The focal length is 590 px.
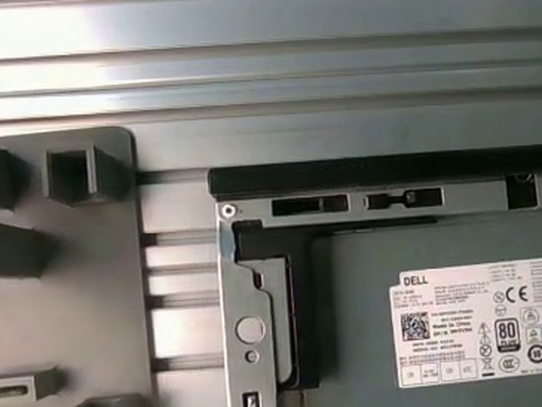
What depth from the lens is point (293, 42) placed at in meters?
0.390

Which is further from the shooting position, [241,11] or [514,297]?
[241,11]

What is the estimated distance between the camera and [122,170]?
38.1 cm

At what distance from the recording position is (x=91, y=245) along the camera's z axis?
378 millimetres

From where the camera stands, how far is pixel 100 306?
37.3 centimetres

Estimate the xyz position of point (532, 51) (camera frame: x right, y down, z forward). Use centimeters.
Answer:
(17.1, -10.0, 37.8)

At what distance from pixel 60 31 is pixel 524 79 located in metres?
0.303

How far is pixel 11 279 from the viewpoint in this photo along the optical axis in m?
0.378

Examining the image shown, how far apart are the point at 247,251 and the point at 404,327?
0.209 ft

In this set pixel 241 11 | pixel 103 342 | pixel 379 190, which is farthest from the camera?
pixel 241 11

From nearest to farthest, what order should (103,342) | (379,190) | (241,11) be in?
1. (379,190)
2. (103,342)
3. (241,11)

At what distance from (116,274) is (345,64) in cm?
19.7

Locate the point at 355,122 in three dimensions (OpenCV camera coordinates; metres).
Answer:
(0.055, -0.052, 0.380)

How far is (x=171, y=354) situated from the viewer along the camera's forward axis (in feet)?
1.216

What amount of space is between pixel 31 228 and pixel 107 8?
14.9cm

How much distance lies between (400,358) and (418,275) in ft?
0.102

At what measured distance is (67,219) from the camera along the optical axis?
381 millimetres

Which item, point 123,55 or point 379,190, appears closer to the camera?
point 379,190

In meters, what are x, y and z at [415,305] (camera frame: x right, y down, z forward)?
(0.053, 0.037, 0.210)

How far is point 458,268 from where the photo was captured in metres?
0.210

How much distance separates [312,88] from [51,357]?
23.5cm

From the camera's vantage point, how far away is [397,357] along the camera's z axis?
0.682 feet

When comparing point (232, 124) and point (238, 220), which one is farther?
point (232, 124)
